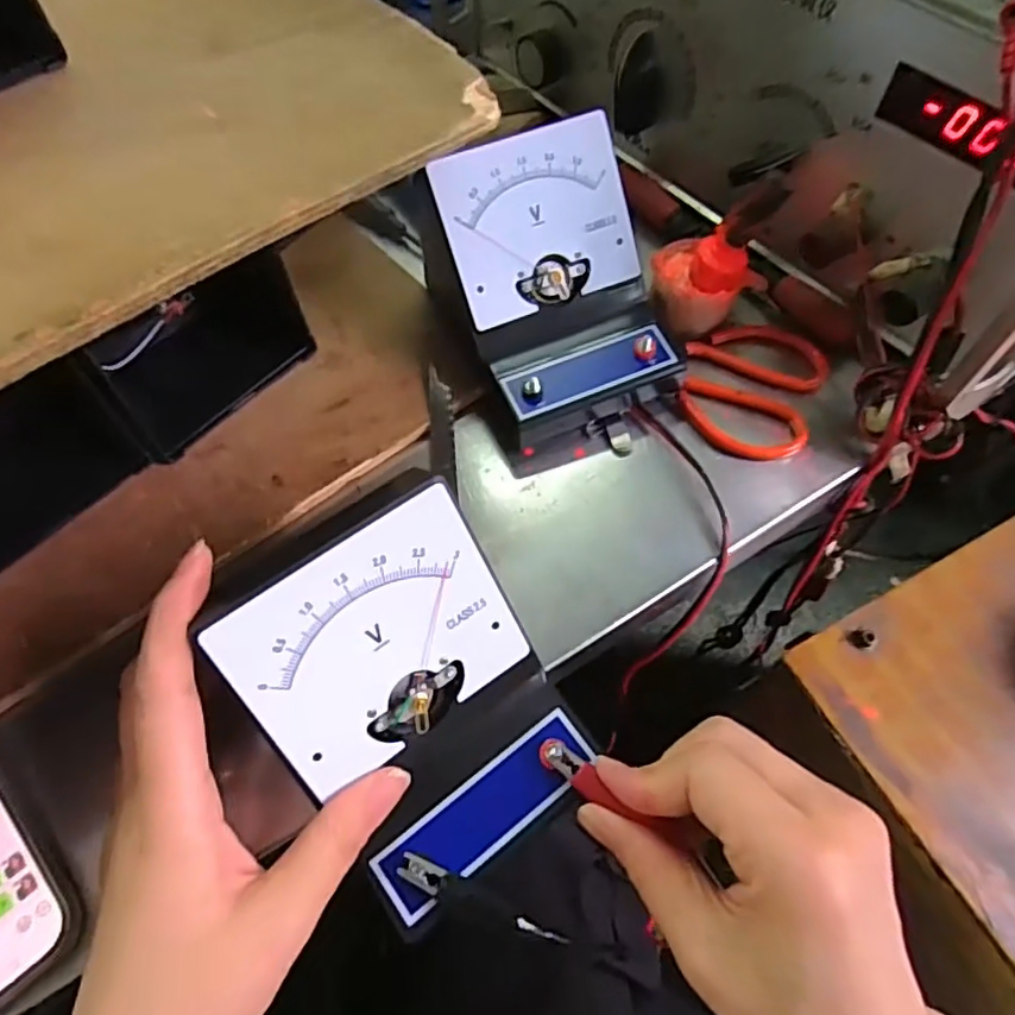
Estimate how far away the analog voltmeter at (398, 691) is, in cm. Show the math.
Endpoints: (298, 539), (514, 840)
True size ≈ 12.9 cm
Apparent size = √((514 - 298)² + (840 - 539)²) = 370 px
Focal length ≈ 700 px
Depth = focal length × true size / apparent size = 700 × 12.9 / 370 = 24.4 cm
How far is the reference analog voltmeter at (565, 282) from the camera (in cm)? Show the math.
Endpoints: (518, 133), (620, 455)
True size ≈ 16.7 cm
Apparent size = √((620 - 518)² + (455 - 133)²) = 338 px
Depth = focal length × true size / apparent size = 700 × 16.7 / 338 = 34.6 cm
